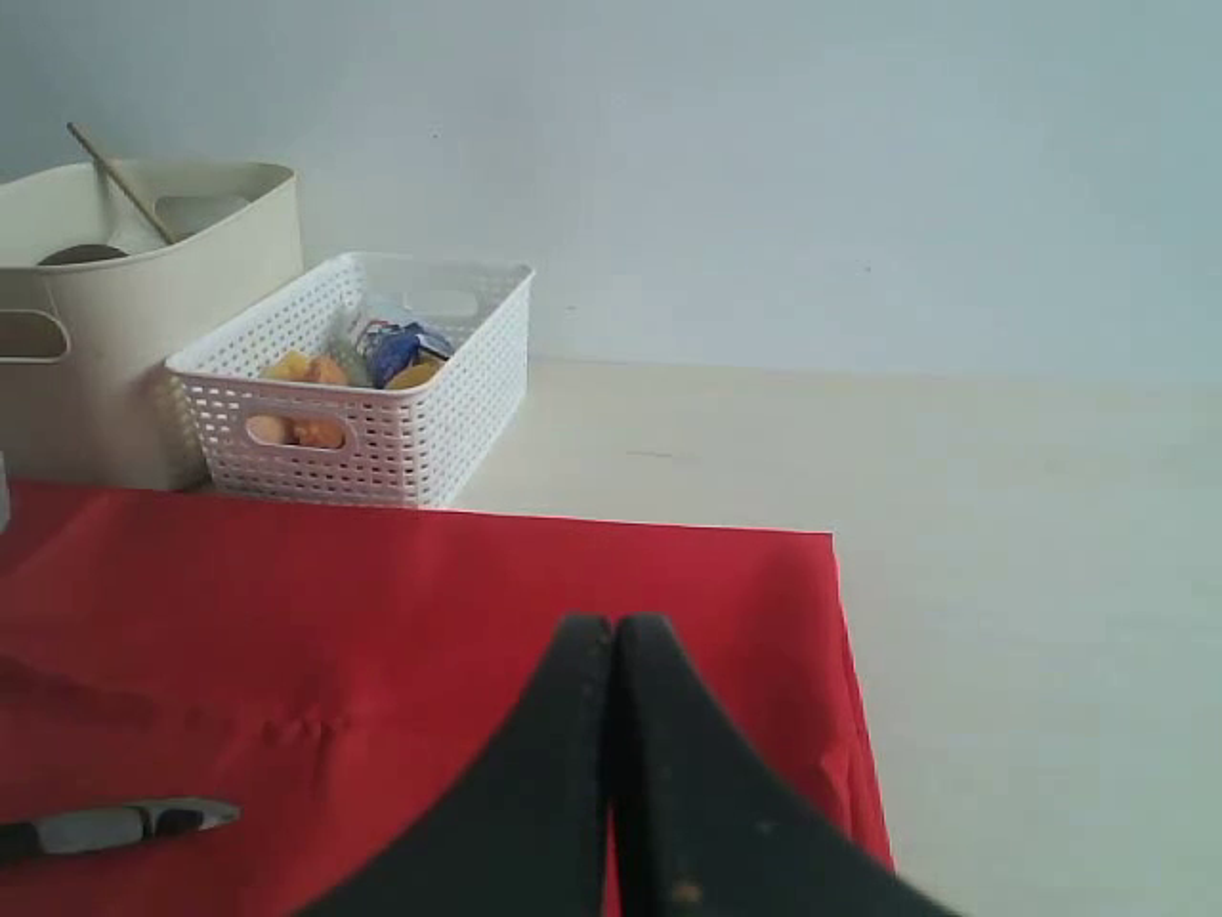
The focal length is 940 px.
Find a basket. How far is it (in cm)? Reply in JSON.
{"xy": [417, 440], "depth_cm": 48.2}
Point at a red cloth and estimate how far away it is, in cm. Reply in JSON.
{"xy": [302, 663], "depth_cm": 40.2}
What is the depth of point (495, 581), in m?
0.450
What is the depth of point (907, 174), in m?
0.617
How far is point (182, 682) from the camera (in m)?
0.393
